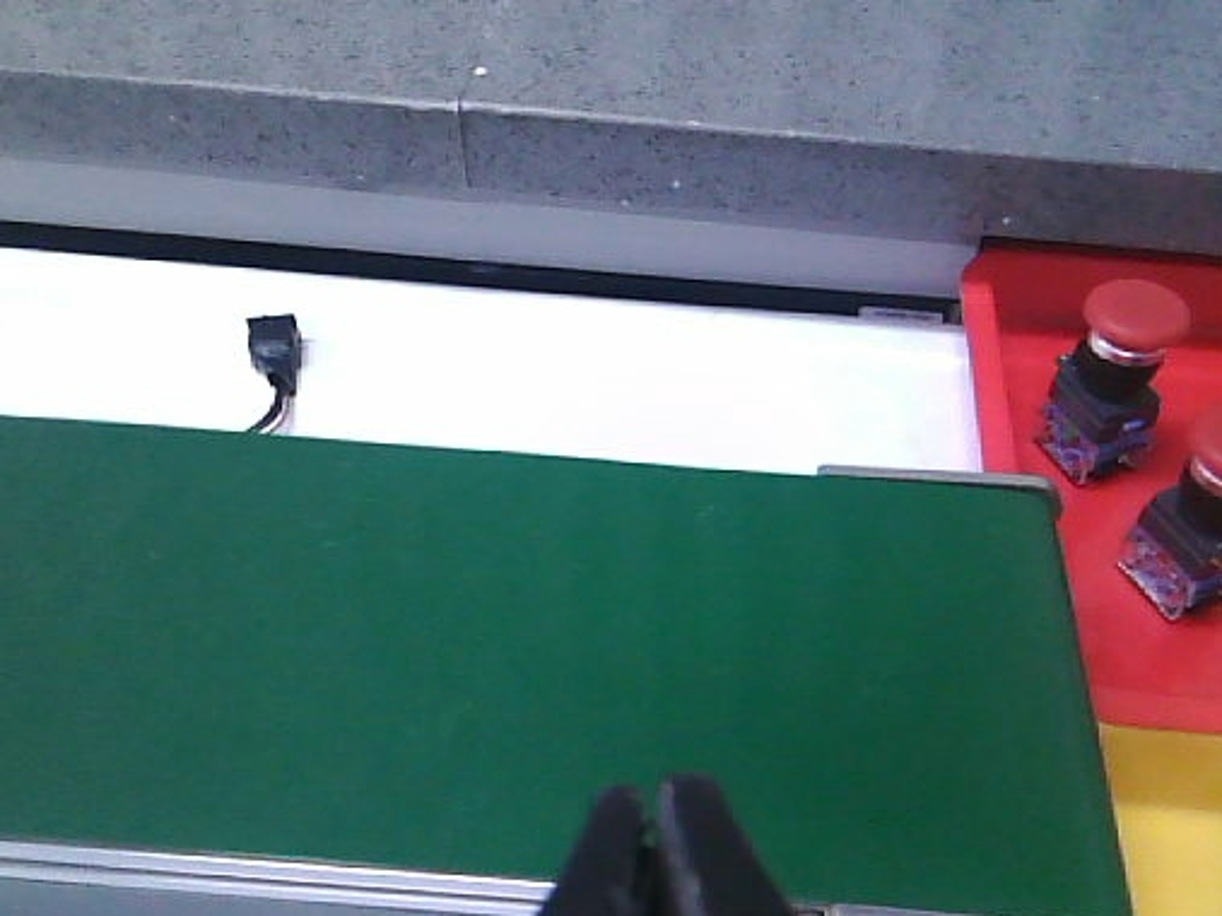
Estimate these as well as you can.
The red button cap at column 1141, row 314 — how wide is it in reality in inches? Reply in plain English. From the image, the width of the red button cap at column 1141, row 314 is estimated at 1.4 inches.
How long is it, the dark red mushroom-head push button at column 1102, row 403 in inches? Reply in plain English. The estimate for the length of the dark red mushroom-head push button at column 1102, row 403 is 3.2 inches.
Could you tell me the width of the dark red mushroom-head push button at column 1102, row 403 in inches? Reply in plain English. The dark red mushroom-head push button at column 1102, row 403 is roughly 1.5 inches across.
